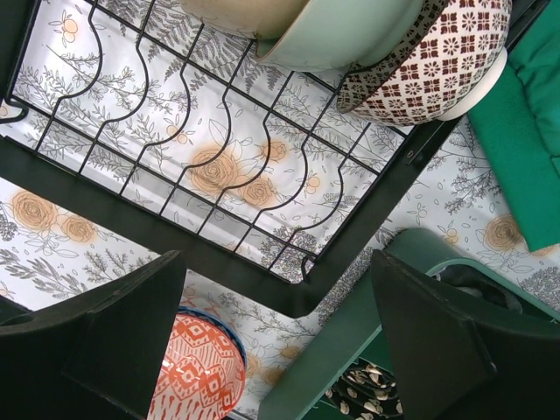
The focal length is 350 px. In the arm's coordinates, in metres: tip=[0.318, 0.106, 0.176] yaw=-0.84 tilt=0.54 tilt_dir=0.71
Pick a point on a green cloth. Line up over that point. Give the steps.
Green cloth: at (516, 120)
Going straight down, the gripper lands at: (277, 175)
Gap right in the picture ≈ 0.179 m
Gap up in the picture ≈ 0.050 m
Picture right, in the arm's axes = (cos(yaw), sin(yaw)) = (cos(-0.84), sin(-0.84)) = (0.667, -0.745)
Picture up, in the arm's axes = (-sin(yaw), cos(yaw)) = (0.745, 0.667)
Move = gap right × picture right + gap up × picture up = 0.179 × (0.667, -0.745) + 0.050 × (0.745, 0.667) = (0.157, -0.100) m
Goal = tip + move = (0.318, 0.106) + (0.157, -0.100) = (0.475, 0.006) m
Length of the move = √(0.157² + (-0.100)²) = 0.186 m
Lined up already (within 0.02 m)? 0.186 ≥ 0.02, so no
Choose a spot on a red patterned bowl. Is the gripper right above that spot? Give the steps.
Red patterned bowl: at (201, 381)
Going straight down, the gripper lands at: (277, 175)
Gap right in the picture ≈ -0.076 m
Gap up in the picture ≈ -0.198 m
Picture right, in the arm's axes = (cos(yaw), sin(yaw)) = (cos(-0.84), sin(-0.84)) = (0.667, -0.745)
Picture up, in the arm's axes = (-sin(yaw), cos(yaw)) = (0.745, 0.667)
Move = gap right × picture right + gap up × picture up = -0.076 × (0.667, -0.745) + (-0.198) × (0.745, 0.667) = (-0.198, -0.075) m
Goal = tip + move = (0.318, 0.106) + (-0.198, -0.075) = (0.120, 0.031) m
Length of the move = √((-0.198)² + (-0.075)²) = 0.212 m
Lined up (within 0.02 m)? 0.212 ≥ 0.02, so no
